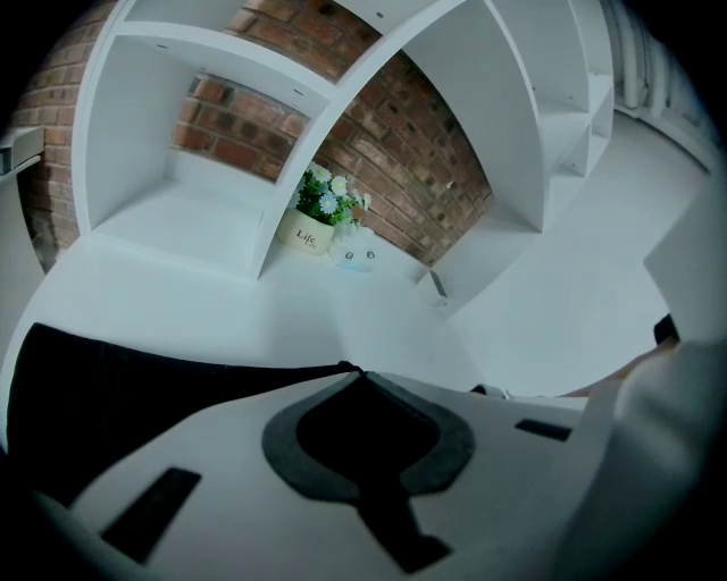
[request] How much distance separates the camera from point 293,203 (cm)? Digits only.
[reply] 26.1
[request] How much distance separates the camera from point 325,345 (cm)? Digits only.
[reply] 23.9
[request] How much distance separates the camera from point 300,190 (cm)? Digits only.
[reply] 27.2
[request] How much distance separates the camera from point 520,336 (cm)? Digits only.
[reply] 46.0
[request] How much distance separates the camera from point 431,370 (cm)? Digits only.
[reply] 36.0
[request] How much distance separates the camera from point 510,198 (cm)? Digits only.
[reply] 46.4
